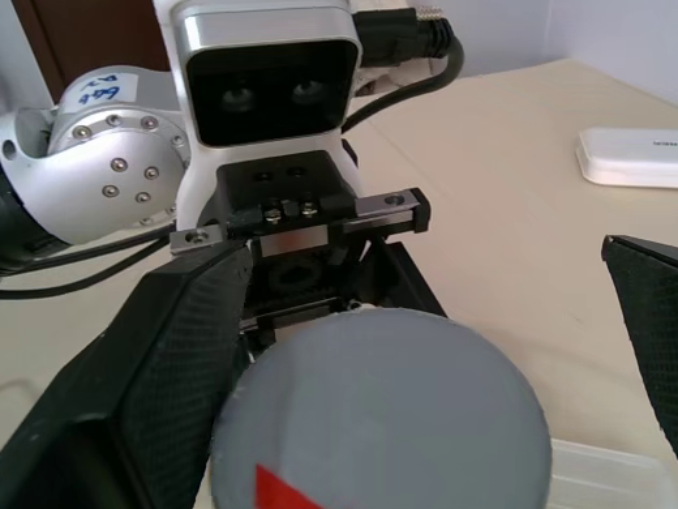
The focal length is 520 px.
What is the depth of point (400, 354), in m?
0.078
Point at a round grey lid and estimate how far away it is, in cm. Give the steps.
Location: (389, 414)
Edge pixels: (218, 423), (545, 423)
Size in the image = 545 - 218 = 327 px
Physical size ≈ 4.8 cm
Depth = focal length · physical size / size in the image = 520 · 4.8 / 327 = 7.6 cm
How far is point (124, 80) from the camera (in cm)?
22.4
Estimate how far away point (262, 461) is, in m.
0.069
